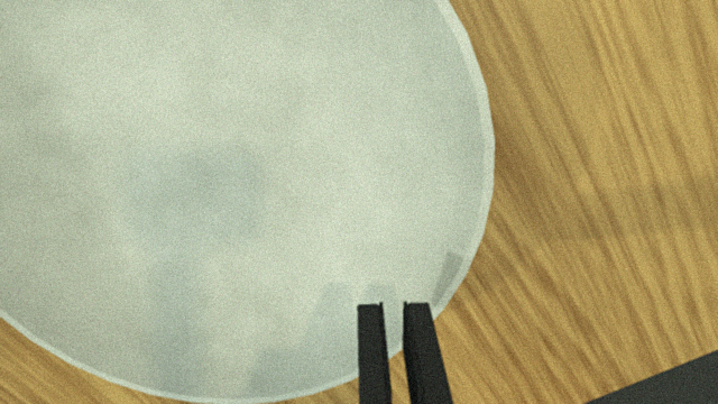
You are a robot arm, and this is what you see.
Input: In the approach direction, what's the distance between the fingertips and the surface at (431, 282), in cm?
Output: 2.2 cm
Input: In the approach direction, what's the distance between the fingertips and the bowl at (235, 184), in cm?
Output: 4.9 cm
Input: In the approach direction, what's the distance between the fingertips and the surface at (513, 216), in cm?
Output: 5.1 cm
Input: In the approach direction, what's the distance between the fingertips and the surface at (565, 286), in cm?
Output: 4.9 cm
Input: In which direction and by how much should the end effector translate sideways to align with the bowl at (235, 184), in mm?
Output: left by 57 mm
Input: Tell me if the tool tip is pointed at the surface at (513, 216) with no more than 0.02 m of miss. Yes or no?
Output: no
